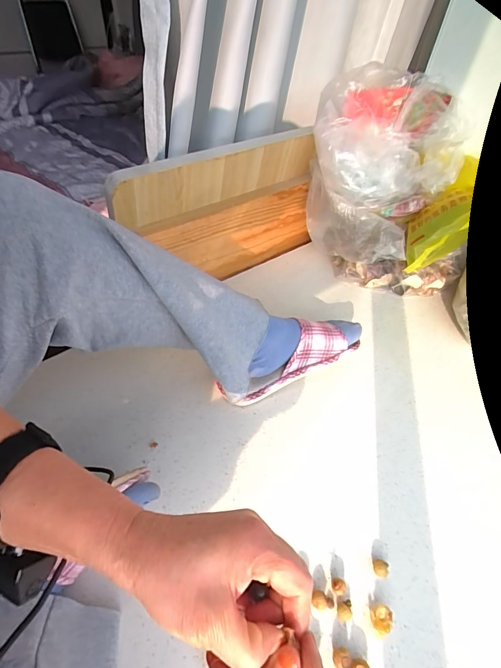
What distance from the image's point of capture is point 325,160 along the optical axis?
0.669 m

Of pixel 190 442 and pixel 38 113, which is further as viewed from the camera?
pixel 38 113

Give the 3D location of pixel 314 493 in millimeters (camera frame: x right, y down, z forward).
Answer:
(87, 216, 492)

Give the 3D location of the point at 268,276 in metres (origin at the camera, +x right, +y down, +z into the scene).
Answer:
(0.039, -0.124, 0.787)

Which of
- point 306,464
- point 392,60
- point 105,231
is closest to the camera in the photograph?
point 105,231

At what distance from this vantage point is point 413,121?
2.272 feet

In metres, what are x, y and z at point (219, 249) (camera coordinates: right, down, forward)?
(-0.062, -0.168, 0.723)

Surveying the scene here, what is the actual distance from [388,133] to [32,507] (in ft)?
2.575

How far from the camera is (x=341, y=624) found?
39.7 cm

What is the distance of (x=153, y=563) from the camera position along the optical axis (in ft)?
0.693

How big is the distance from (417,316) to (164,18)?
671 mm

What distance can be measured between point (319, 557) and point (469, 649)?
178 millimetres

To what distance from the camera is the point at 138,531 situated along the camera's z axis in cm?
22.5

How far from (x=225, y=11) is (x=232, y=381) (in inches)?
22.25

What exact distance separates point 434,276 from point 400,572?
54.1 cm

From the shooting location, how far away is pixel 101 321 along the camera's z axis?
40.5cm

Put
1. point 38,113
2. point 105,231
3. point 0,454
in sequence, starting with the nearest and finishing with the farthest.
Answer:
1. point 0,454
2. point 105,231
3. point 38,113

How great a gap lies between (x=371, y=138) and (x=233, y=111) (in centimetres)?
26.0

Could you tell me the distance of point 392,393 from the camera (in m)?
0.605

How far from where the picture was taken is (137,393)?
575 millimetres

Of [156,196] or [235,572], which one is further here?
[156,196]

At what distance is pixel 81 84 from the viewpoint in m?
1.725
